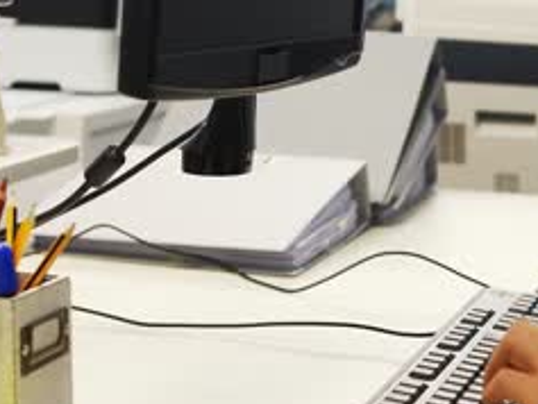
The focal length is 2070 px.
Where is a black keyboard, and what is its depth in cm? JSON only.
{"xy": [457, 389], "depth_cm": 177.5}
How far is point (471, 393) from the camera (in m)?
1.770
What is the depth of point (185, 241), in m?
2.233
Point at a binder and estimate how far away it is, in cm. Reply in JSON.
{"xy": [228, 212], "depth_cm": 229.7}
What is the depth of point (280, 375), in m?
1.892
